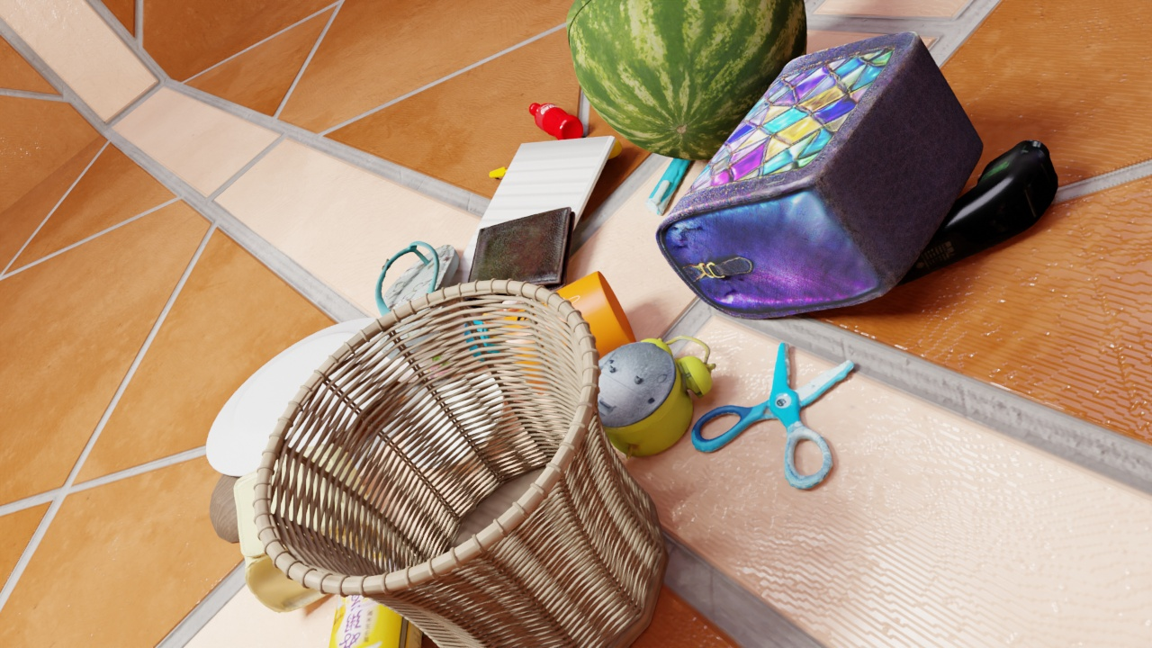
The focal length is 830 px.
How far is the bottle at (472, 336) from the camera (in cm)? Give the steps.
Opposite edges: (387, 352), (499, 345)
Real size parallel to the image plane ≈ 11.1 cm
Size in pixels = √((499 − 387)² + (352 − 345)²) = 112 px
Distance = focal length × real size / size in pixels = 830 × 11.1 / 112 = 82.3 cm
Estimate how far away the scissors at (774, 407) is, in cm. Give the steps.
Opposite edges: (693, 425), (832, 464)
Real size parallel to the image plane ≈ 10.8 cm
Size in pixels = √((832 − 693)² + (464 − 425)²) = 144 px
Distance = focal length × real size / size in pixels = 830 × 10.8 / 144 = 62.2 cm
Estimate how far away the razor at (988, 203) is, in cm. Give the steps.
Opposite edges: (1027, 140), (903, 283)
Real size parallel to the image plane ≈ 14.7 cm
Size in pixels = √((1027 − 903)² + (283 − 140)²) = 189 px
Distance = focal length × real size / size in pixels = 830 × 14.7 / 189 = 64.6 cm
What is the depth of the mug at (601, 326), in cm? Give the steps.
Opposite edges: (516, 357), (619, 302)
Real size parallel to the image plane ≈ 10.6 cm
Size in pixels = √((619 − 516)² + (357 − 302)²) = 117 px
Distance = focal length × real size / size in pixels = 830 × 10.6 / 117 = 75.2 cm
